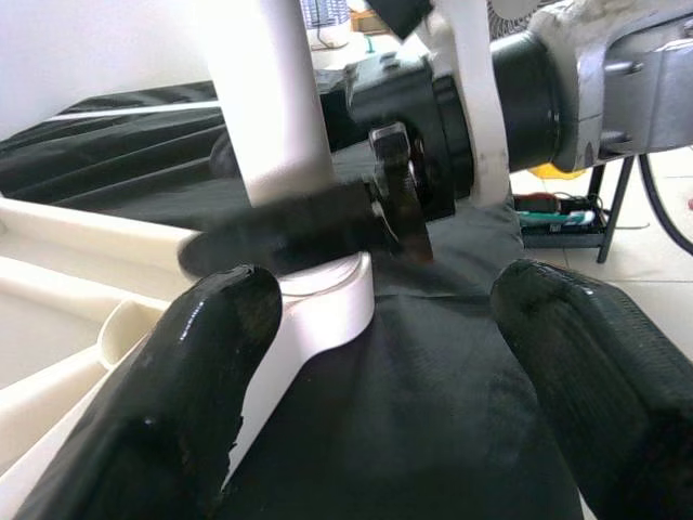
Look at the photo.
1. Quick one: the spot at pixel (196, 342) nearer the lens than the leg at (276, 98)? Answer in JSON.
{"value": true}
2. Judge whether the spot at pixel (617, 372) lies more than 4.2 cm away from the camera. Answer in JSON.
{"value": true}
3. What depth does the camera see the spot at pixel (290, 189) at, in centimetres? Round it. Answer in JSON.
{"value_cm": 16}
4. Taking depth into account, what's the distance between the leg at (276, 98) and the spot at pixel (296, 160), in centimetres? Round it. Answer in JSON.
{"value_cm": 2}
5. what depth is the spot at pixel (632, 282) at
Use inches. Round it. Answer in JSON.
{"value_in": 35}
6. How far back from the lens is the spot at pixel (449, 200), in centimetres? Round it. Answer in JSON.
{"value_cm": 15}
